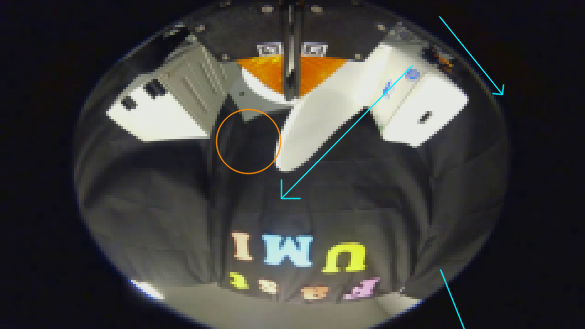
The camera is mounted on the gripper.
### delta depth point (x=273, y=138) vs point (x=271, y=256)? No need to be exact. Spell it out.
thirty-five centimetres

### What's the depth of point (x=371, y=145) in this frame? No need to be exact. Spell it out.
one hundred three centimetres

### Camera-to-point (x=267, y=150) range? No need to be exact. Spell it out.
one hundred twenty-two centimetres

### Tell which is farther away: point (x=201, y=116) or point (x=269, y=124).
point (x=269, y=124)

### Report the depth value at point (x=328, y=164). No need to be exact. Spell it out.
one hundred five centimetres

